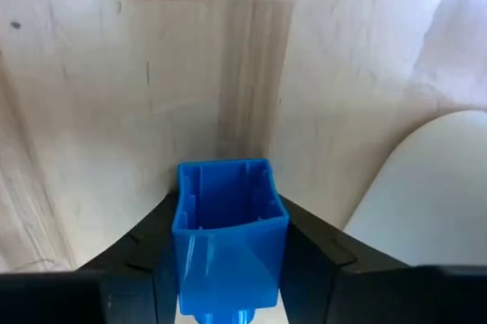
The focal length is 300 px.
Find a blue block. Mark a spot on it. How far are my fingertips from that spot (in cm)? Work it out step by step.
Where the fingertips would meet: pixel (230, 211), depth ≈ 10.9 cm
Blue block: pixel (222, 257), depth ≈ 7.7 cm
Ahead = object depth - fingertip depth = 7.7 - 10.9 = -3.2 cm
Right of the fingertips ≈ -0.5 cm
Down from the fingertips ≈ 0.6 cm
Total distance = √(ahead² + right² + down²) = √((-3.2)² + (-0.5)² + 0.6²) = 3.3 cm
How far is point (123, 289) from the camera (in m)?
0.04
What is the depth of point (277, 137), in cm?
10.4
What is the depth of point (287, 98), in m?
0.10
